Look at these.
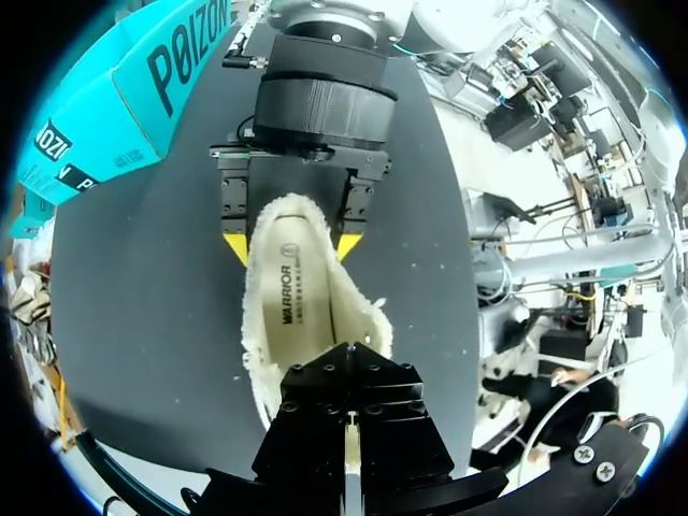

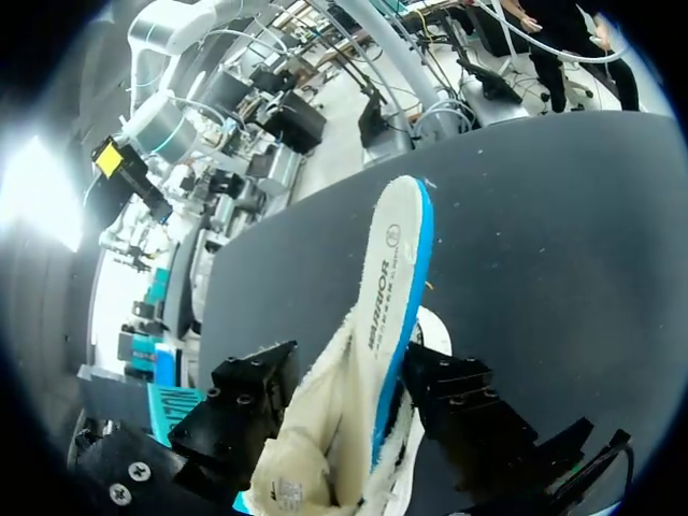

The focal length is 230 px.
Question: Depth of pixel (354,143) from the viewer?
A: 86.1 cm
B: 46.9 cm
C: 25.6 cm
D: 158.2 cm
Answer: D

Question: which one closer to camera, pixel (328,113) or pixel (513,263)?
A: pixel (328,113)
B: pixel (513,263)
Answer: B

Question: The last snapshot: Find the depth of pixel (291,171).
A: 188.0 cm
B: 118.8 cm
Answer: A

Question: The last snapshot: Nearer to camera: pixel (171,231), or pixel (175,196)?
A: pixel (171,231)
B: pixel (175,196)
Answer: B

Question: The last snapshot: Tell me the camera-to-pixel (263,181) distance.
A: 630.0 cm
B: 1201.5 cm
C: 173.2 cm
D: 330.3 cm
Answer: C

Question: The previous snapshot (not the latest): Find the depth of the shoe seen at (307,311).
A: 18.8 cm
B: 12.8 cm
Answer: A

